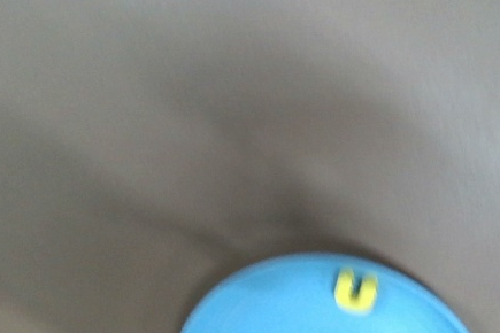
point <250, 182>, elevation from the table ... 0 cm
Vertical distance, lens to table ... 26 cm
